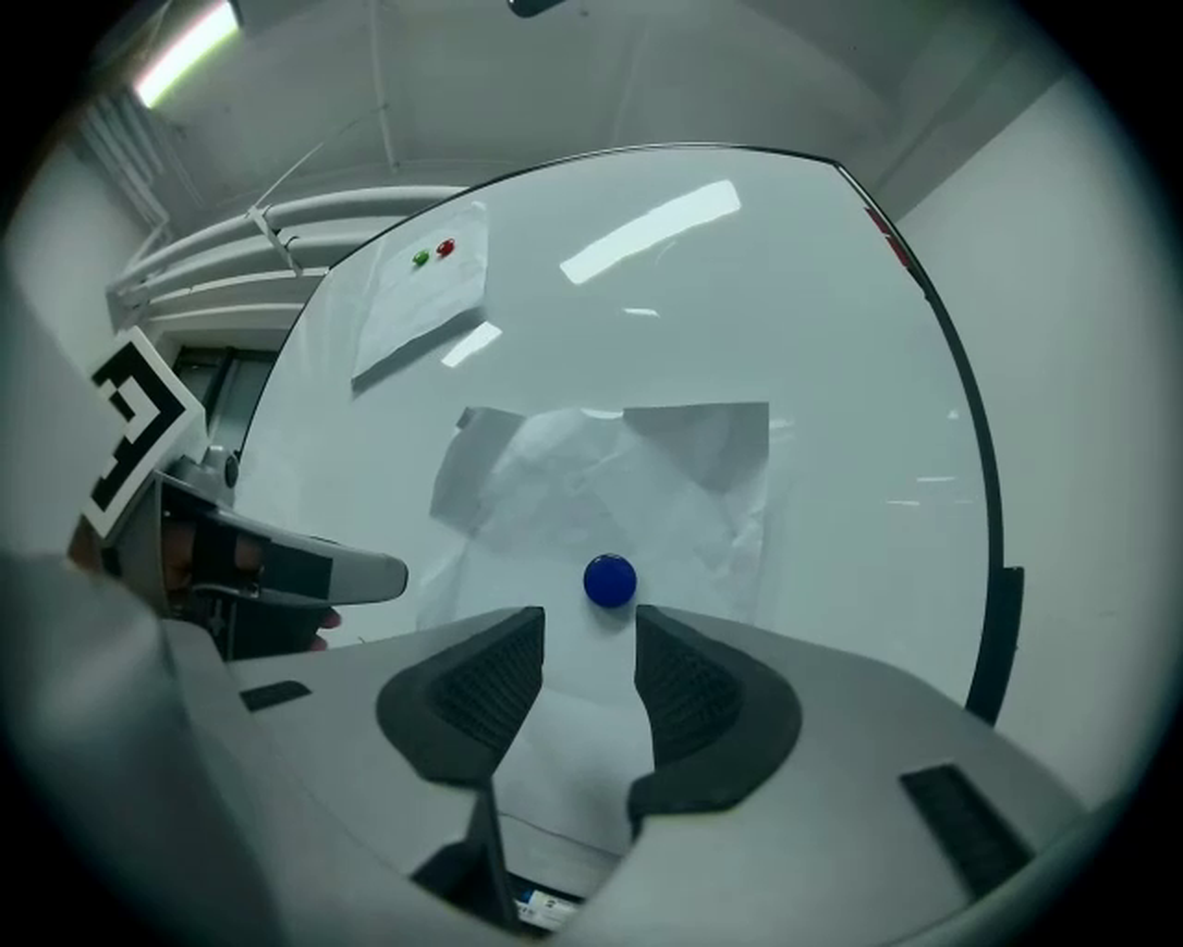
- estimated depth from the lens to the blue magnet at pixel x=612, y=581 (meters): 0.145
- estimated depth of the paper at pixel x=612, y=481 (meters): 0.164
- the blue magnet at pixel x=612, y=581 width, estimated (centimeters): 2.9
